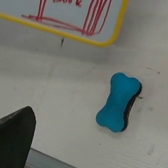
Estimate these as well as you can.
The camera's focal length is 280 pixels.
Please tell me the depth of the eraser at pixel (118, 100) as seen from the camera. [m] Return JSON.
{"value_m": 0.348}

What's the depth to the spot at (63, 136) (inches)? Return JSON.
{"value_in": 15.5}

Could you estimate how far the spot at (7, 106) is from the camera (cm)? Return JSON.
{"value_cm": 43.5}

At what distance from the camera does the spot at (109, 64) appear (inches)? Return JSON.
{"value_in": 15.0}

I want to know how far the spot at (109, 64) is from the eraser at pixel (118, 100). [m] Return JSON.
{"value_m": 0.058}

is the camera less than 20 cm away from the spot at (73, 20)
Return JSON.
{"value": false}

